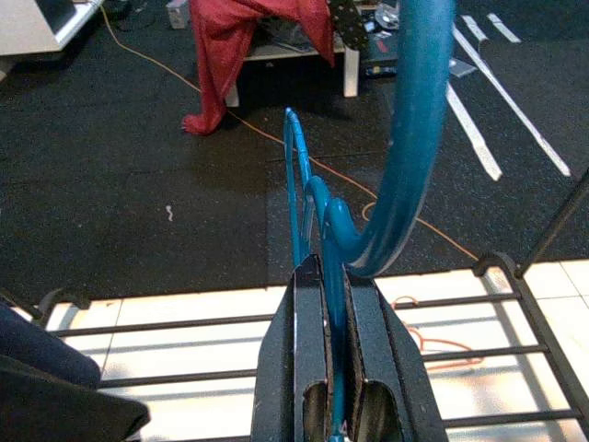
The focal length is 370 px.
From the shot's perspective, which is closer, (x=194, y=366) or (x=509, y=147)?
(x=194, y=366)

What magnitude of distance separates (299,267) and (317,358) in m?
0.025

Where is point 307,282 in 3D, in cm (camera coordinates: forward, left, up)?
(8.7, -0.3, -1.5)

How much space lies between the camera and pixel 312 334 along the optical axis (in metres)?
0.076

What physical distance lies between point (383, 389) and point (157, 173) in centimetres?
117.1

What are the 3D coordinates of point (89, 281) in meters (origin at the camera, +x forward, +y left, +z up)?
(0.915, 0.496, -0.159)

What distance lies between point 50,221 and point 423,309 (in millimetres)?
1005

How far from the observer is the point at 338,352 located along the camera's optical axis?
0.275 feet

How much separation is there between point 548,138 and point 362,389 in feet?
4.358

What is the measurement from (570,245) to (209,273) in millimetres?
863

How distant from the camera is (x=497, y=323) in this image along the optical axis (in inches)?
30.97

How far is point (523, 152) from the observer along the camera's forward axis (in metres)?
1.098

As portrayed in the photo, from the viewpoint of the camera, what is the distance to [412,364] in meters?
0.072

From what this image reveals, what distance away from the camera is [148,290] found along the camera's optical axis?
0.890m

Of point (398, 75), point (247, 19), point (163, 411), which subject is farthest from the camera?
point (247, 19)

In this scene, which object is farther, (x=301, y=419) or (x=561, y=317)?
(x=561, y=317)

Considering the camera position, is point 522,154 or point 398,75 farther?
point 522,154

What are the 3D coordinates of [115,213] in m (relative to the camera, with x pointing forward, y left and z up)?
(1.051, 0.497, 0.008)

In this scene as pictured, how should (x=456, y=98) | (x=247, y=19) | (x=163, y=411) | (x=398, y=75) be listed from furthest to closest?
(x=456, y=98) > (x=247, y=19) > (x=163, y=411) > (x=398, y=75)

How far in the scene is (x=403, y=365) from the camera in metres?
0.071

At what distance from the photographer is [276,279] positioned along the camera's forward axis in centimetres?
88.6

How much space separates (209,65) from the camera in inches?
42.38

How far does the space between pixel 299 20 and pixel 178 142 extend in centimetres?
54.2
